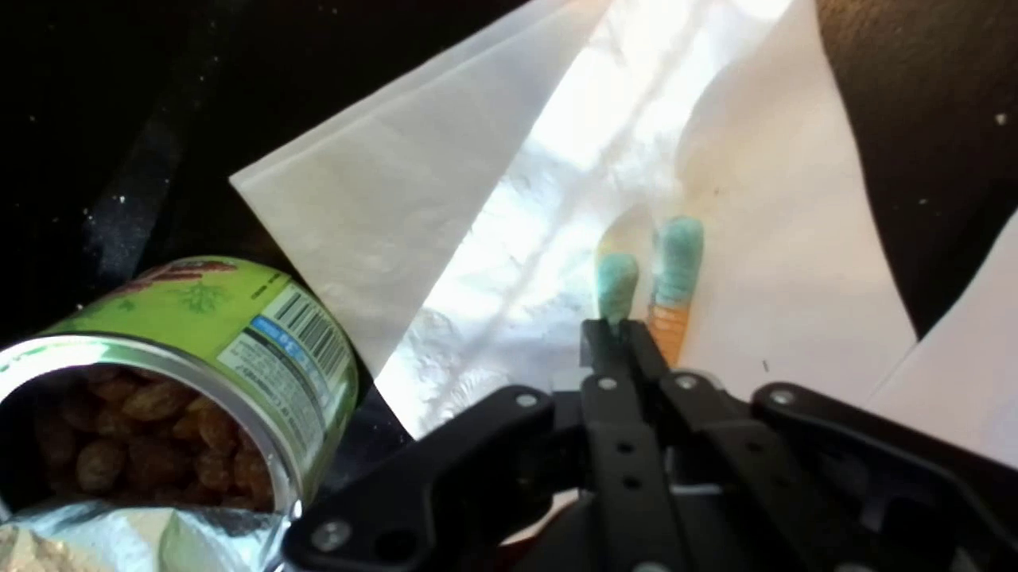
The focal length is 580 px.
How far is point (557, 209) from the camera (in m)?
0.182
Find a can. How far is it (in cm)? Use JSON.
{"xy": [217, 324], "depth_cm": 14.9}
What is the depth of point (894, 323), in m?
0.197
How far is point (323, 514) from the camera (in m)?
0.089
